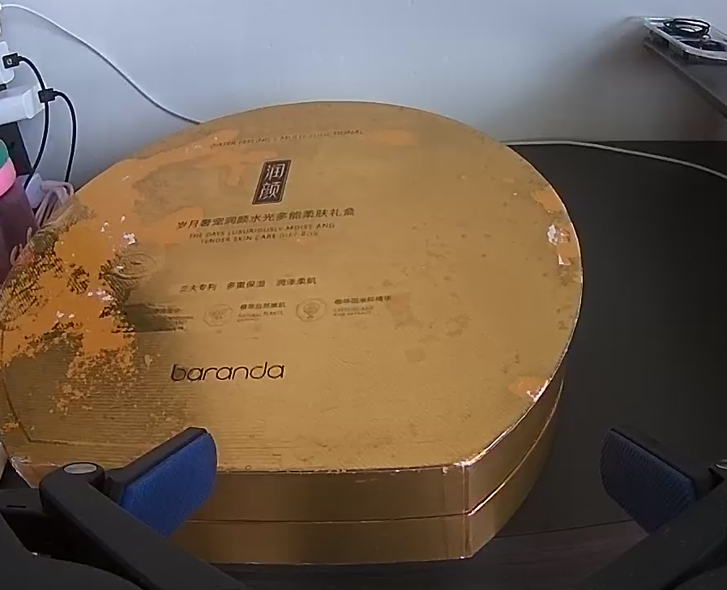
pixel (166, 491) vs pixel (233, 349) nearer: pixel (166, 491)
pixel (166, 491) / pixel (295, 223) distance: 253 mm
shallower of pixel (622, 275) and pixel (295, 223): pixel (295, 223)
